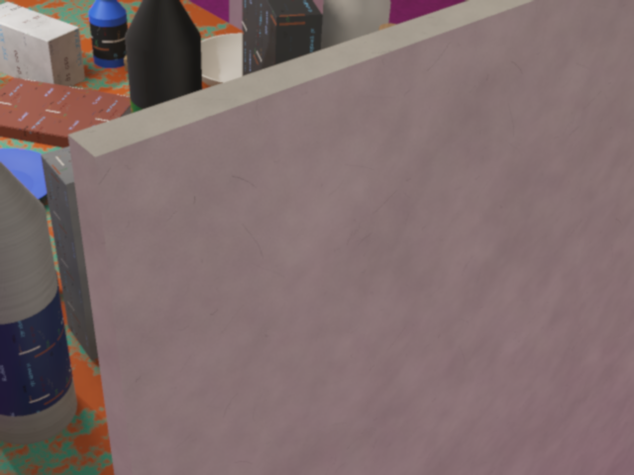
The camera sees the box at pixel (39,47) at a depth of 134.2 cm.
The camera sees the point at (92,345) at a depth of 91.2 cm.
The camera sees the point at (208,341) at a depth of 42.1 cm.
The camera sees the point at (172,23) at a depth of 99.2 cm.
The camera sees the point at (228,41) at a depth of 148.7 cm.
